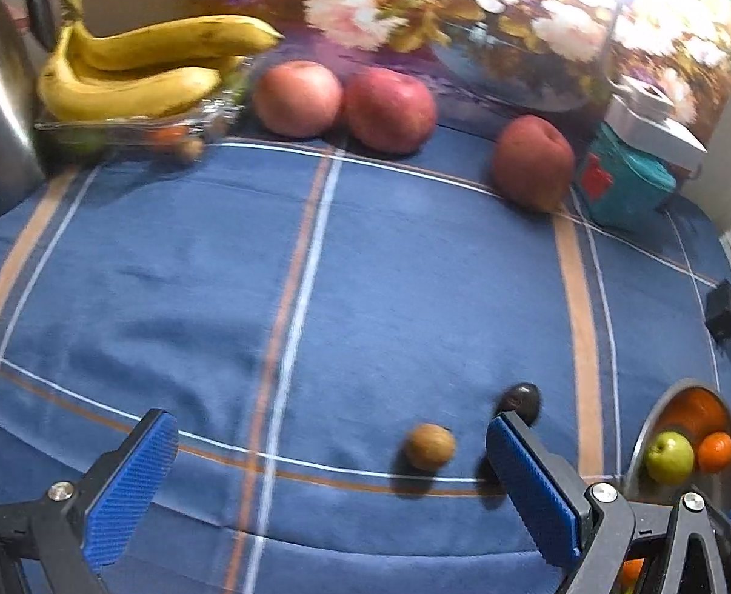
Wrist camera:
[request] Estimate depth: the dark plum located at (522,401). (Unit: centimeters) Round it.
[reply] approximately 20 centimeters
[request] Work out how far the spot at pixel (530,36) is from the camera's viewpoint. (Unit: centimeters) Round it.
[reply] approximately 26 centimeters
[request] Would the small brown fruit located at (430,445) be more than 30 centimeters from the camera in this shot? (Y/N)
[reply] N
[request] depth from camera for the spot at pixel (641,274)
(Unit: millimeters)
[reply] approximately 300 millimeters
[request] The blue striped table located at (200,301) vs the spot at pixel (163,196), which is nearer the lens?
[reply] the blue striped table located at (200,301)
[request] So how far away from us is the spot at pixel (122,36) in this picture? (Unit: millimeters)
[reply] approximately 197 millimeters
